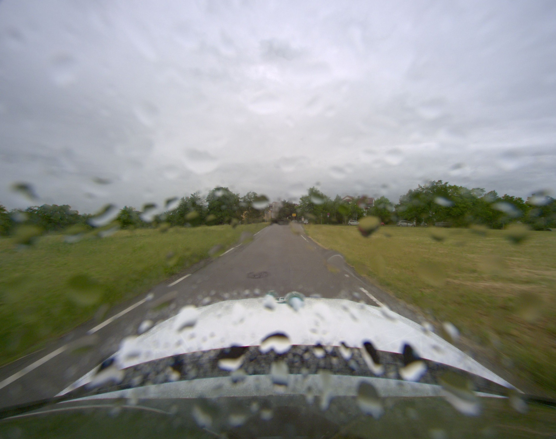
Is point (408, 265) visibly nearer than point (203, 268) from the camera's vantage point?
Yes

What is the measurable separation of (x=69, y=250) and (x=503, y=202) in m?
64.4

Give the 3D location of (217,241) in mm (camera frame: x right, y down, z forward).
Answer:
(-3508, 1225, 11299)

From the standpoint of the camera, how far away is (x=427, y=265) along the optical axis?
6.28 m

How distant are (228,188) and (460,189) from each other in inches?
2171

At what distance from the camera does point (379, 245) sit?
10421mm

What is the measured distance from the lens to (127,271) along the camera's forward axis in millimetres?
4634

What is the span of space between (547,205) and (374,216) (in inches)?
1263

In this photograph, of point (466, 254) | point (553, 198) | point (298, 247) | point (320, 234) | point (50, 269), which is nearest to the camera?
point (50, 269)

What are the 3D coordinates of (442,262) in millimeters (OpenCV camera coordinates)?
(5001, 1354, 6467)

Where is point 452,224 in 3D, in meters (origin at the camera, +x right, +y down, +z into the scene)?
(39.66, 1.46, 48.36)

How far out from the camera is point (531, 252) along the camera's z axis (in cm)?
888

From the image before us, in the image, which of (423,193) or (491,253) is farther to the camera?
(423,193)

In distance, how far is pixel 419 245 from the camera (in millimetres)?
10934

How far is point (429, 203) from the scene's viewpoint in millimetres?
46178

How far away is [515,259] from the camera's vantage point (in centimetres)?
715

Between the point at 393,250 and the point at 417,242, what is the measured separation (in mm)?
5058

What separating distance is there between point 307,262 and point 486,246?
34.3 feet

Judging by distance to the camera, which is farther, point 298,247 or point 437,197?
point 437,197

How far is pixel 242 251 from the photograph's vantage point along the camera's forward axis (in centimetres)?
1051

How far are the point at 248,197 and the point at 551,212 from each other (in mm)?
65499

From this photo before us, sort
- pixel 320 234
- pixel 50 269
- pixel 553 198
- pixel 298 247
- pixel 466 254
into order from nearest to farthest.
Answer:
1. pixel 50 269
2. pixel 466 254
3. pixel 298 247
4. pixel 320 234
5. pixel 553 198

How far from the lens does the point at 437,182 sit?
47.4m
